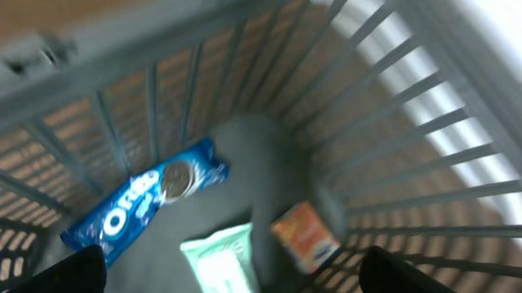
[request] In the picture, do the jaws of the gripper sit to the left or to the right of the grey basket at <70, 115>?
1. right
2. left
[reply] 1
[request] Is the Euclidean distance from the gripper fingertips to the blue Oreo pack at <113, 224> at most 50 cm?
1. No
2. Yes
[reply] 2
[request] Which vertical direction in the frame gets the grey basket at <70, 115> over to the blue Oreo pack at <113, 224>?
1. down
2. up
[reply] 1
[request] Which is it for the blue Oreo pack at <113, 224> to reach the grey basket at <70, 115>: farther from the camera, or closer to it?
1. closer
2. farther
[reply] 1
